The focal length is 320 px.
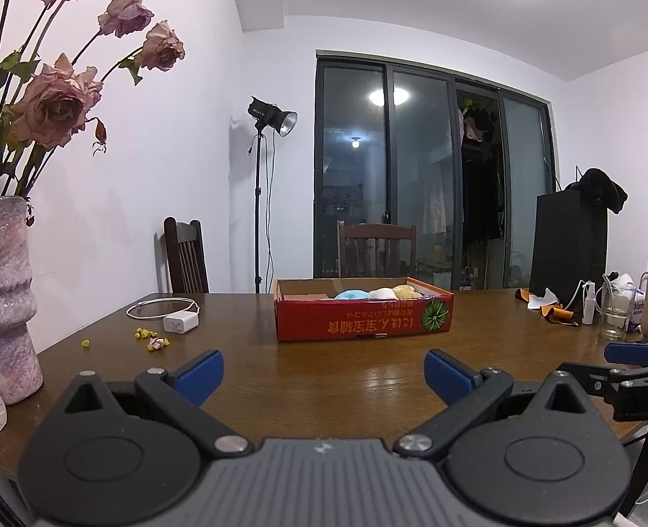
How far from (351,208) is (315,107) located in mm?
829

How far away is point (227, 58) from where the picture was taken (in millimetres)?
1655

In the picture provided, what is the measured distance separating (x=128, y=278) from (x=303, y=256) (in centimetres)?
153.8

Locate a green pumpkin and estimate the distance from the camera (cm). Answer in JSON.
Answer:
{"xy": [434, 315], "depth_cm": 54.4}

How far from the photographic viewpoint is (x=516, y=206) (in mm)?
2424

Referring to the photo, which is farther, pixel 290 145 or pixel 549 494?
pixel 290 145

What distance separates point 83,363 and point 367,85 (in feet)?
8.45

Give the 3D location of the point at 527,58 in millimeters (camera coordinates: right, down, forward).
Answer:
(1980, -2039, 2107)

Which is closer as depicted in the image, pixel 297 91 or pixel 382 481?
pixel 382 481

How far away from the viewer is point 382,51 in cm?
210.6

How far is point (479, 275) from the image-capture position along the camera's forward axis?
106.38 inches

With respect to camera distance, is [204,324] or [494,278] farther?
[494,278]

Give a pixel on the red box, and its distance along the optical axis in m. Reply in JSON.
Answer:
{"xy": [363, 319], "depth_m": 0.524}

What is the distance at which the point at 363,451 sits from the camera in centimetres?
5.6

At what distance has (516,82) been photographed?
7.254ft

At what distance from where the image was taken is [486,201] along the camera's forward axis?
253.5cm

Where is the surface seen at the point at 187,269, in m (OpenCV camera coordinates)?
(-0.519, 0.019, 1.125)

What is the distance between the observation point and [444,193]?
2.39m

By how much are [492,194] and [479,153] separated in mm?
393
